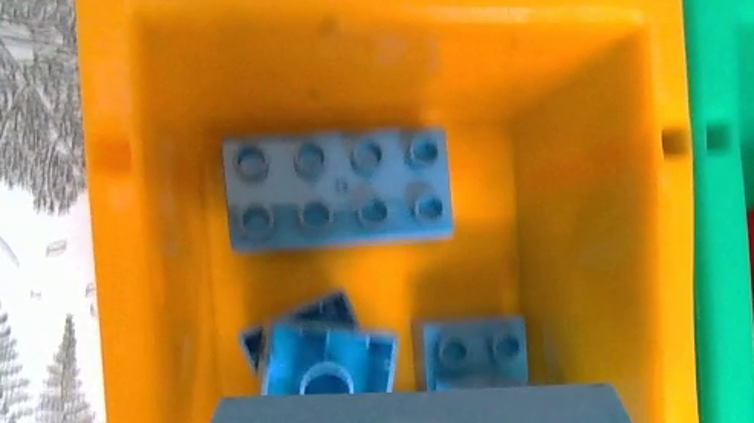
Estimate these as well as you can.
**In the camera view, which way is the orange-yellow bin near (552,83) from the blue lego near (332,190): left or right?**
Right

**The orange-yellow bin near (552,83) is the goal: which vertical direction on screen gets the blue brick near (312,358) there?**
Up

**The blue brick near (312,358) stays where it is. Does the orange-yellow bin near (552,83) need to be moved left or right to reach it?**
Left

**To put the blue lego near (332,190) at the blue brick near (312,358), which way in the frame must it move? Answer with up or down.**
Down

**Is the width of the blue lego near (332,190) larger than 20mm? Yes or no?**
Yes

